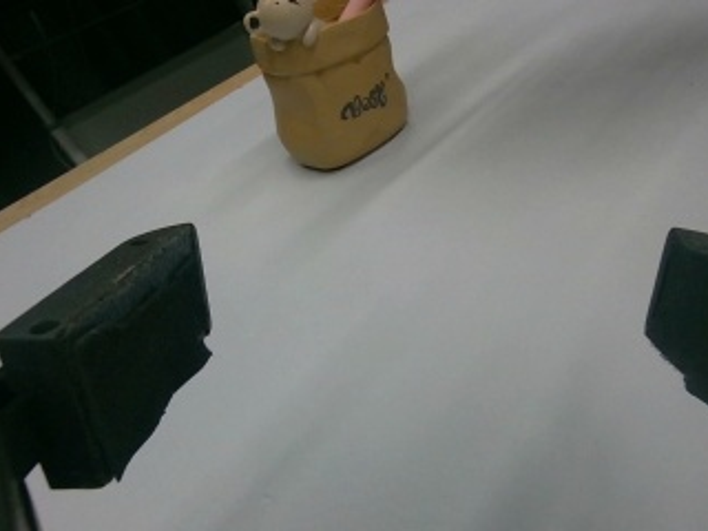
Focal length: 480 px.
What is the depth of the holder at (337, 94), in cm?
27.5
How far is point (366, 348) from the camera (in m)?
0.19
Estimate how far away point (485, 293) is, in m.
0.20
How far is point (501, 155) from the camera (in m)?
0.27
